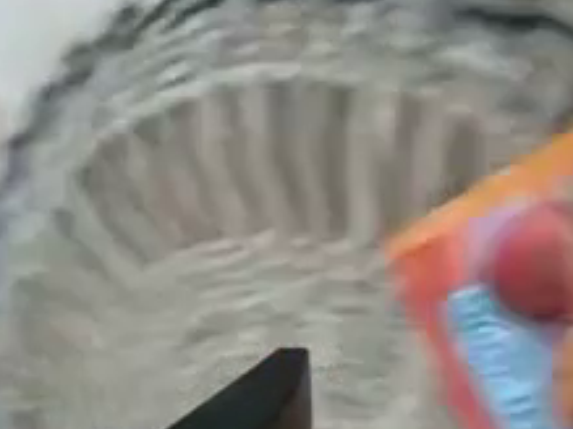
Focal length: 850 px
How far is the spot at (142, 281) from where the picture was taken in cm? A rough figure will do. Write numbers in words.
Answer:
twenty-four centimetres
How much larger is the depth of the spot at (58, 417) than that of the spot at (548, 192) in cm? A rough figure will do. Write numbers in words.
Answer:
sixteen centimetres
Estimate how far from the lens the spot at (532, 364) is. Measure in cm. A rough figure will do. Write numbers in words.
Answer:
fifteen centimetres
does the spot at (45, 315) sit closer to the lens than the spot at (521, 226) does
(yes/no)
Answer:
no
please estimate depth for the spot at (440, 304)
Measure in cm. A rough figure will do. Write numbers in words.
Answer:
sixteen centimetres
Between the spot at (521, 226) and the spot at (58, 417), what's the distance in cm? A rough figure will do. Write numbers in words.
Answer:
twenty centimetres
